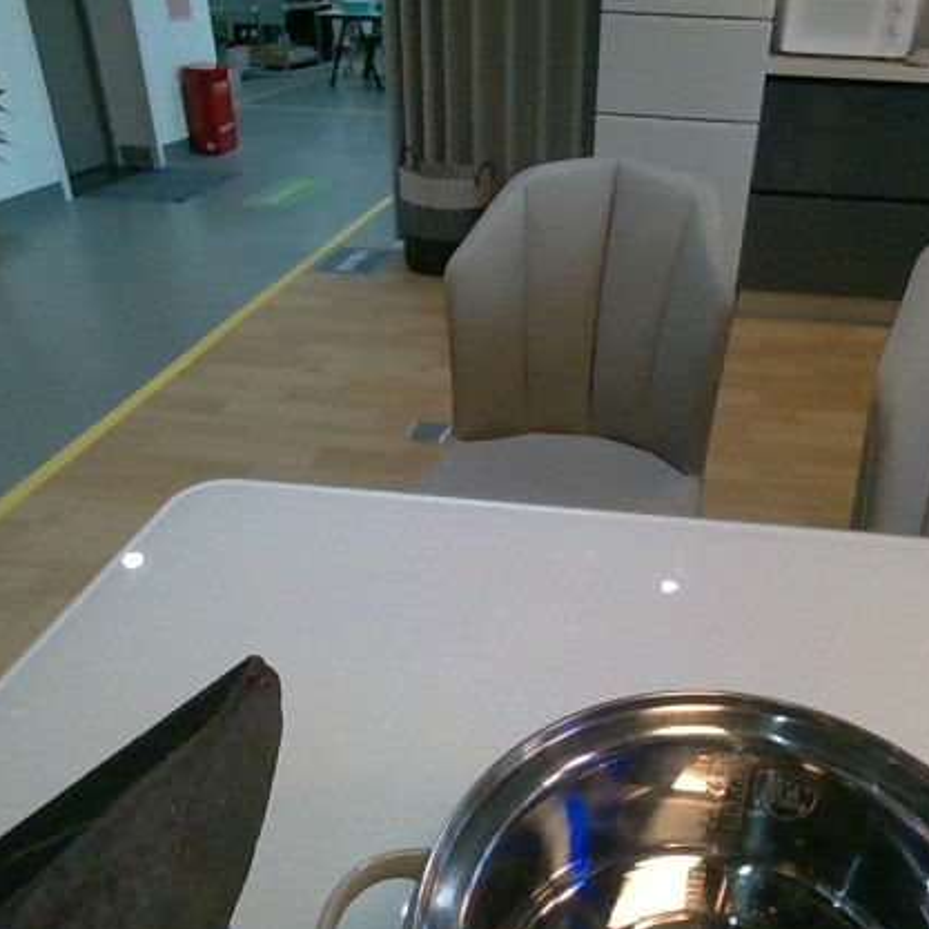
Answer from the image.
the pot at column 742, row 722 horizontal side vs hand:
right
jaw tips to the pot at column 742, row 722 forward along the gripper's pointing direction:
22.1 cm
